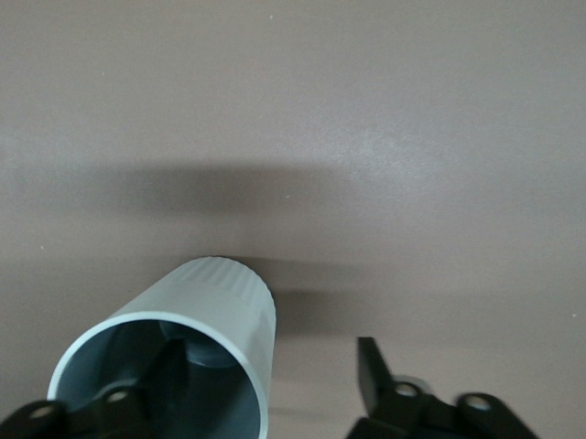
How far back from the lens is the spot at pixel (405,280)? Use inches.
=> Approximately 8.5 inches
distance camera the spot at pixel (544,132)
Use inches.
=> Approximately 8.0 inches
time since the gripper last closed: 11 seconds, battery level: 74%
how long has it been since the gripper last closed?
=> it's been 11 seconds since the gripper last closed.
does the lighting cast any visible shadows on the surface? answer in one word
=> yes
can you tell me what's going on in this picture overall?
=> a pale, bluish-white cup with a ridged base sits on a plain greyish-brown surface, with its open end towards the camera. two black gripper fingers come in from the bottom edge, and the left one reaches into the cup. the rest of the surface is mostly bare apart from some shadows and tiny specks.
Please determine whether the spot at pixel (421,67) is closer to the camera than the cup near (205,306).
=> No
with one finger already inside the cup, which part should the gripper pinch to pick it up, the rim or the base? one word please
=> rim
